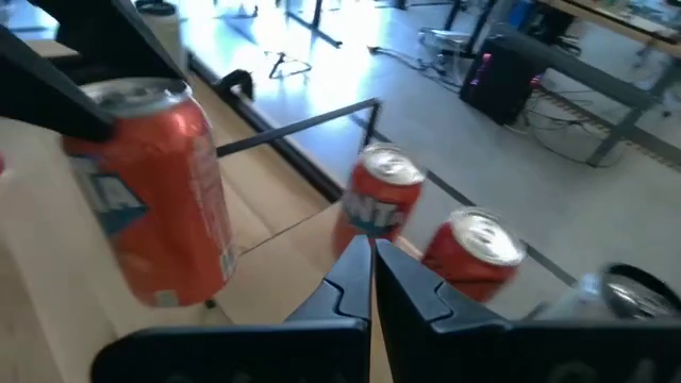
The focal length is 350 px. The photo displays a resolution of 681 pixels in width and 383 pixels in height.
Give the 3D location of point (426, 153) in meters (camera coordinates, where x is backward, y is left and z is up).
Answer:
(-2.238, -0.513, 0.251)

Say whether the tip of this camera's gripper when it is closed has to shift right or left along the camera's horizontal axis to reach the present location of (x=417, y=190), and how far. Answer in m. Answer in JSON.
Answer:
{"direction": "right", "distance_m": 0.049}

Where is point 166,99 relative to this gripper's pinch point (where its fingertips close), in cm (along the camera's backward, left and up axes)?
(-5.2, 9.5, 6.2)

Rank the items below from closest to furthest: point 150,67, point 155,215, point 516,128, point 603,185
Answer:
1. point 155,215
2. point 150,67
3. point 603,185
4. point 516,128

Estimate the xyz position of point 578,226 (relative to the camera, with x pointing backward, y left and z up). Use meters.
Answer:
(-2.043, -1.380, -0.201)

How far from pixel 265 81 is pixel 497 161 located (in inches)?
67.86

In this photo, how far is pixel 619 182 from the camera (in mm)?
2521

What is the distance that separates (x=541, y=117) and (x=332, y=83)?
1842 millimetres

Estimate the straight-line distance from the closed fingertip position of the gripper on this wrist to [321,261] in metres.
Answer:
0.26

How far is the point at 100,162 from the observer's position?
0.467 ft

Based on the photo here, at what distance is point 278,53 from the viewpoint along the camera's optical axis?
9.319ft

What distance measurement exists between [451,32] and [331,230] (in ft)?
12.13

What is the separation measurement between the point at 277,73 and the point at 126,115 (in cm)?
262.5

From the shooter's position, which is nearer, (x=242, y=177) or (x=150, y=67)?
(x=150, y=67)

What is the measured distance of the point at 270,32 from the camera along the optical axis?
3.13 metres

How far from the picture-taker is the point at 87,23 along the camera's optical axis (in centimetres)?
17.7

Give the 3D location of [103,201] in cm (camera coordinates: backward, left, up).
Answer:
(-15.3, 10.9, -0.4)

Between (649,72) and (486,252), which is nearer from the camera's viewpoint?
(486,252)

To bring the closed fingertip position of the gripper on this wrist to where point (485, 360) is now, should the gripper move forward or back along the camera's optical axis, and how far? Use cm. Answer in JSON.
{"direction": "back", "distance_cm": 6.9}

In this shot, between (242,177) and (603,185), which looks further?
(603,185)

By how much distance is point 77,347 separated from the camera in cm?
29.5

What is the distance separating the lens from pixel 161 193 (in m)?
0.15

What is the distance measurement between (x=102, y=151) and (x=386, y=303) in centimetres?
13.2

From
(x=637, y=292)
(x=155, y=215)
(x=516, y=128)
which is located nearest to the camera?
(x=155, y=215)

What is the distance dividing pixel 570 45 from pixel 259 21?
9.499 feet

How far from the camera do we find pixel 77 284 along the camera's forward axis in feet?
1.09

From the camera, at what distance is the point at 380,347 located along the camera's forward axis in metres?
0.31
